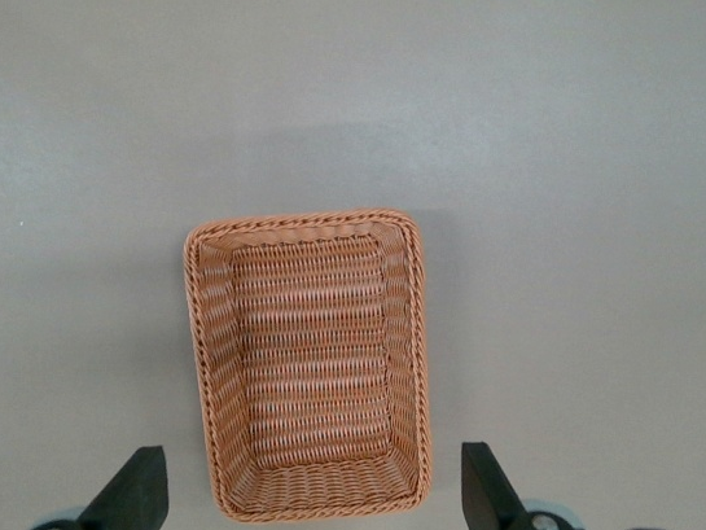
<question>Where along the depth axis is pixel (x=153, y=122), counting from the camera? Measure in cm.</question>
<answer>54.9 cm</answer>
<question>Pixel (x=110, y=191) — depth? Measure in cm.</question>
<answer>55.9 cm</answer>
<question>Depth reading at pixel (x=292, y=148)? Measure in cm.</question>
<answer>55.6 cm</answer>
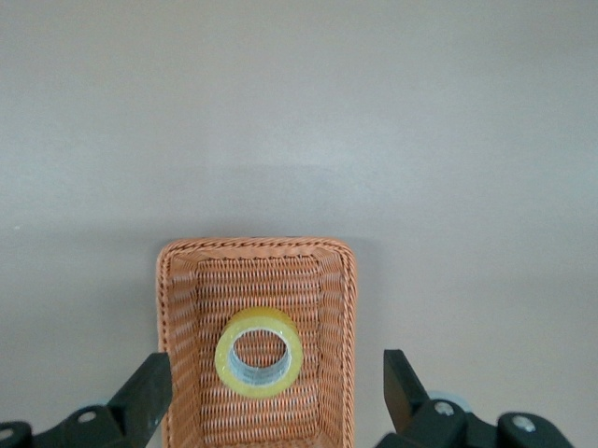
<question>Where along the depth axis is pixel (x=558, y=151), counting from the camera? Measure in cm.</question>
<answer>51.8 cm</answer>
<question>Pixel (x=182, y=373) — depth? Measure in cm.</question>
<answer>47.4 cm</answer>
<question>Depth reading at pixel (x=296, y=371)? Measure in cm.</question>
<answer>47.0 cm</answer>
